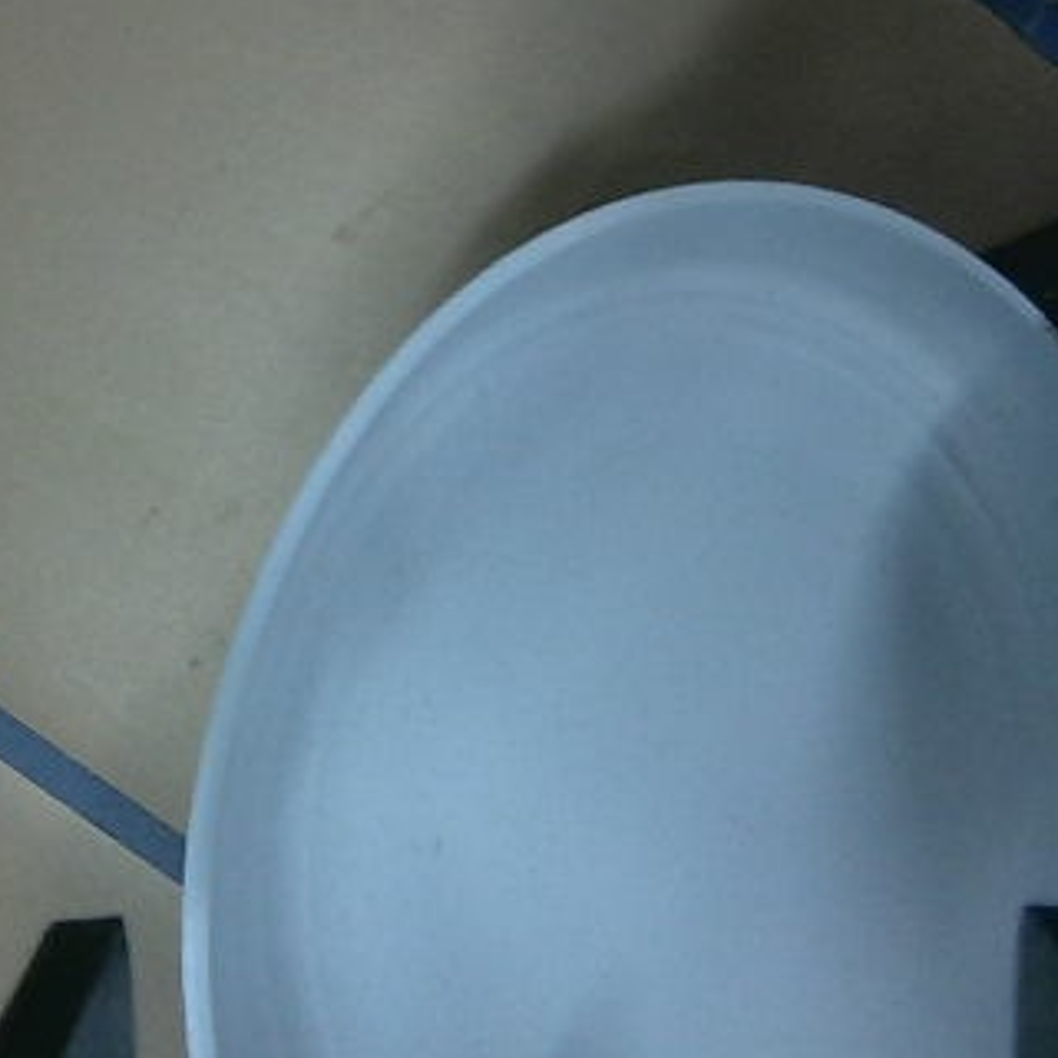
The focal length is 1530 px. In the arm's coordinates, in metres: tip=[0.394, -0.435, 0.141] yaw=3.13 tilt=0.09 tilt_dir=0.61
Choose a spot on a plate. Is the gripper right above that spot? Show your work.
Plate: pixel (719, 643)
Spot straight below the gripper: (565, 620)
Gap right in the image ≈ 0.028 m
Gap up in the image ≈ -0.007 m
Image right, in the arm's axes = (cos(yaw), sin(yaw)) = (cos(3.13), sin(3.13)) = (-1.000, 0.012)
Image up, in the arm's axes = (-sin(yaw), cos(yaw)) = (-0.012, -1.000)
Move = gap right × image right + gap up × image up = 0.028 × (-1.000, 0.012) + (-0.007) × (-0.012, -1.000) = (-0.028, 0.007) m
Target = tip + move = (0.394, -0.435) + (-0.028, 0.007) = (0.366, -0.428) m
Distance to move = √((-0.028)² + 0.007²) = 0.029 m
Lined up (within 0.02 m)? 0.029 ≥ 0.02, so no
